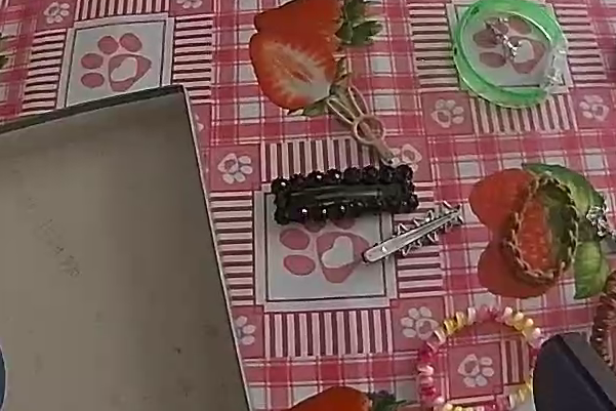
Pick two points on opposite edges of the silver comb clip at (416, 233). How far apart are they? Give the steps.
Physical size ≈ 6.0 cm
Edges: (369, 263), (459, 206)
Size in the image = √((459 - 369)² + (263 - 206)²) = 107 px
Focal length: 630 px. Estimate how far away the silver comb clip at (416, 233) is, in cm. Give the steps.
Depth = focal length · physical size / size in the image = 630 · 6.0 / 107 = 35.3 cm
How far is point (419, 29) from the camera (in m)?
0.39
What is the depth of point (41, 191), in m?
0.36
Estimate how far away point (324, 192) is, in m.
0.35
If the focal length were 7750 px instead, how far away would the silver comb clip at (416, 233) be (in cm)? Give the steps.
Depth = focal length · physical size / size in the image = 7750 · 6.0 / 107 = 434.6 cm
